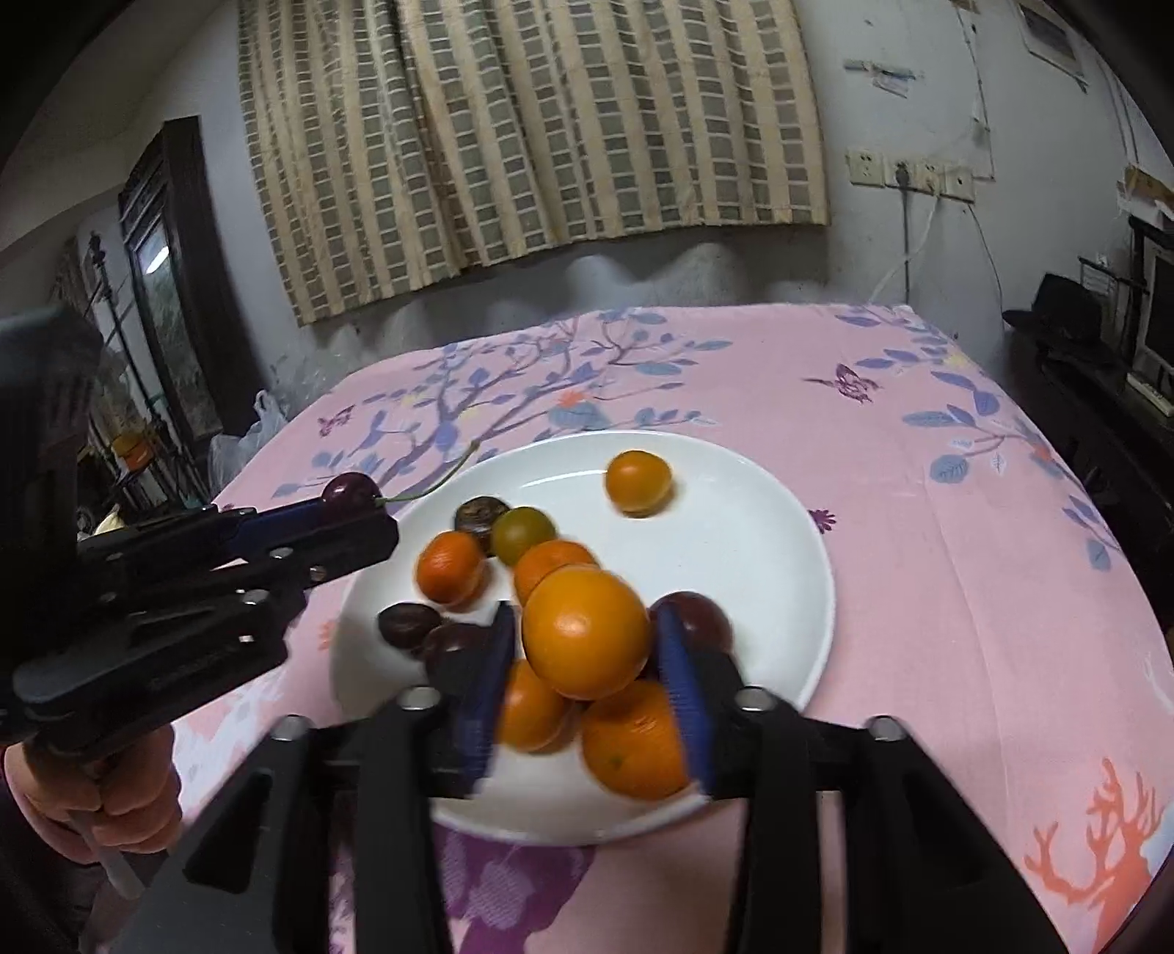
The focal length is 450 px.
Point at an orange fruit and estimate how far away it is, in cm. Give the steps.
Pixel: (585, 624)
Opposite edges: (537, 585), (632, 680)
Span in pixels = sqrt((632 - 537)**2 + (680 - 585)**2) = 134 px
Actual span ~ 3.5 cm
Distance from the camera = focal length * actual span / span in pixels = 450 * 3.5 / 134 = 11.8 cm
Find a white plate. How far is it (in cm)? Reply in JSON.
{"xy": [735, 538], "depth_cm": 24.0}
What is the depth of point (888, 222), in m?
0.70
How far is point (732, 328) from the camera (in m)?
0.50
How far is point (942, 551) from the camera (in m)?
0.19
